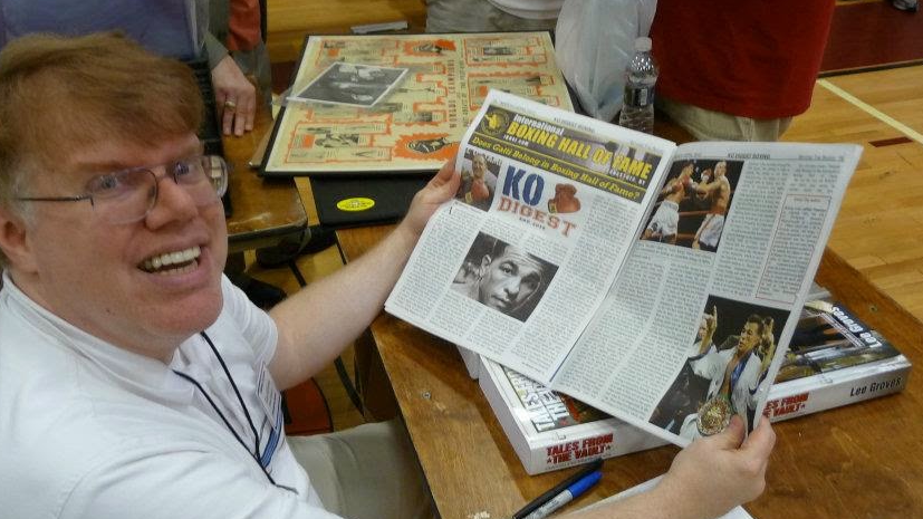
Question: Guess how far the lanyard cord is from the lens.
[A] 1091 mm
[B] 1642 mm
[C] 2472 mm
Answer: [A] 1091 mm

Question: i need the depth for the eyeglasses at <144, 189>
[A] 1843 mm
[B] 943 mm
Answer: [B] 943 mm

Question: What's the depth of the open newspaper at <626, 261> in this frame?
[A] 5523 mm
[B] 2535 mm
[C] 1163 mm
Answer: [C] 1163 mm

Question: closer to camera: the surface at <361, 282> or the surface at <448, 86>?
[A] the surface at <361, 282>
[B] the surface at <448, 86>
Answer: [A] the surface at <361, 282>

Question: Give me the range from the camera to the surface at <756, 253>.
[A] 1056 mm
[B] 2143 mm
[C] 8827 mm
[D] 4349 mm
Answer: [A] 1056 mm

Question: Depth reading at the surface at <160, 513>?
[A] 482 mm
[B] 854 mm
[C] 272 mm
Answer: [B] 854 mm

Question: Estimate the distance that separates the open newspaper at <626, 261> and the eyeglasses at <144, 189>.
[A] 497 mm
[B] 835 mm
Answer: [A] 497 mm

